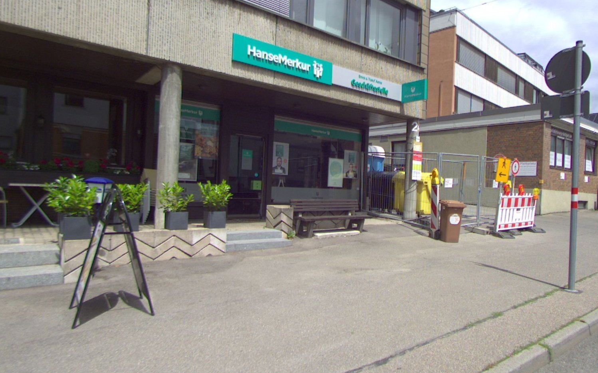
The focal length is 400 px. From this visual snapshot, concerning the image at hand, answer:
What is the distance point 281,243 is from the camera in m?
7.68

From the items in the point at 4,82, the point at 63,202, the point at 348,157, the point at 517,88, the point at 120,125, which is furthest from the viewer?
the point at 517,88

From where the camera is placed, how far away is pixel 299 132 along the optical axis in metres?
12.9

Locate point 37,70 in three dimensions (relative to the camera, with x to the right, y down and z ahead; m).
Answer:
(-4.86, -2.09, 7.68)

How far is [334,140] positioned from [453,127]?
29.0 feet

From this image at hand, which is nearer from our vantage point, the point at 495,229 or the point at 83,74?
the point at 83,74

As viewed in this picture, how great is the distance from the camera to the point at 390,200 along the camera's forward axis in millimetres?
12617

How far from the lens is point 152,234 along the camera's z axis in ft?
19.8

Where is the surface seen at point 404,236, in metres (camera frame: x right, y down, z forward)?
(2.42, 1.10, 9.00)

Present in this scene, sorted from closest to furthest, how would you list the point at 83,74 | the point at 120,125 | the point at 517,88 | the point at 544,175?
the point at 83,74 → the point at 120,125 → the point at 544,175 → the point at 517,88

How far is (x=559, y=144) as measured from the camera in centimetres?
1730

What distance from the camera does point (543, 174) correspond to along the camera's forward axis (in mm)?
16291

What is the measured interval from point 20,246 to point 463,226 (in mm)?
9891

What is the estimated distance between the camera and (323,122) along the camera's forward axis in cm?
1190

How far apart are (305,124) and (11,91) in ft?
24.0

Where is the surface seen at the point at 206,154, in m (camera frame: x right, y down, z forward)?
(-2.25, -0.75, 9.86)

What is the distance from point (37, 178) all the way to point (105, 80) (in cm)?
224

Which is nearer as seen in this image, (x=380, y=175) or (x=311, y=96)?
(x=311, y=96)

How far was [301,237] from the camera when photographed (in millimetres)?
8233

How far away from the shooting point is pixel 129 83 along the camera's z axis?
28.2 feet

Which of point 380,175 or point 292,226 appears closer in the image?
point 292,226

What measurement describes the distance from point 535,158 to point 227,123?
13661mm

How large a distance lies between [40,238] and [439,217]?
7.70 meters
